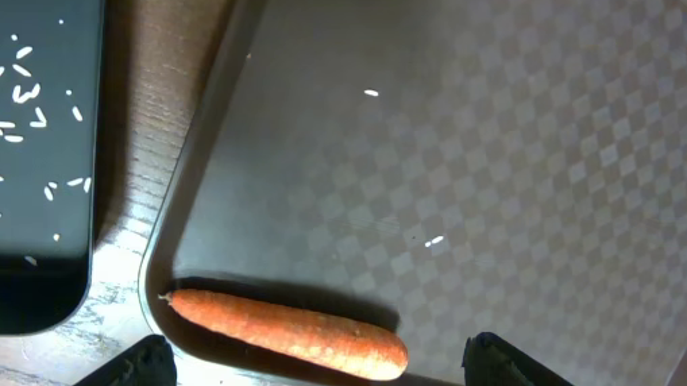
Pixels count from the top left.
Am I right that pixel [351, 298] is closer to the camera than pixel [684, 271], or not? yes
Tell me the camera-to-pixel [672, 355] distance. ~34.5 centimeters
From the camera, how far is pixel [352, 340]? ~22.7 centimeters
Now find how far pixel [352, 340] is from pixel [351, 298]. ~2.6 centimeters
